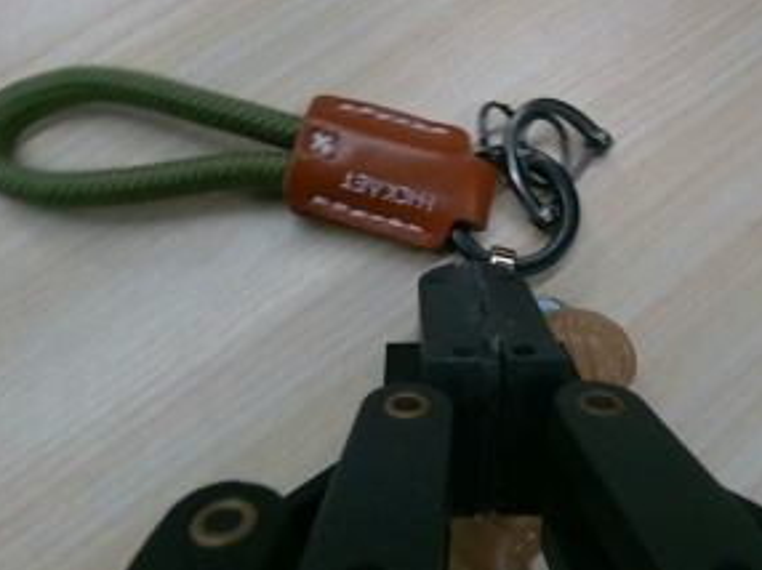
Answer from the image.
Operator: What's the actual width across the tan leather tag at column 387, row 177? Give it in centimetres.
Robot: About 2.4 cm
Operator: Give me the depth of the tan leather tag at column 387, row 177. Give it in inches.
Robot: About 4.5 in
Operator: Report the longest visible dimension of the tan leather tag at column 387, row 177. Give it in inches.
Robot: About 1.5 in
